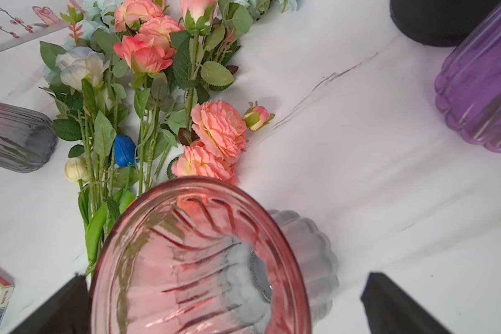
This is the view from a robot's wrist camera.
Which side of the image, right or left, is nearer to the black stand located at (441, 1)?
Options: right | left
right
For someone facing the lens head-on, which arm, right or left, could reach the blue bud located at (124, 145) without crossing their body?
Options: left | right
right
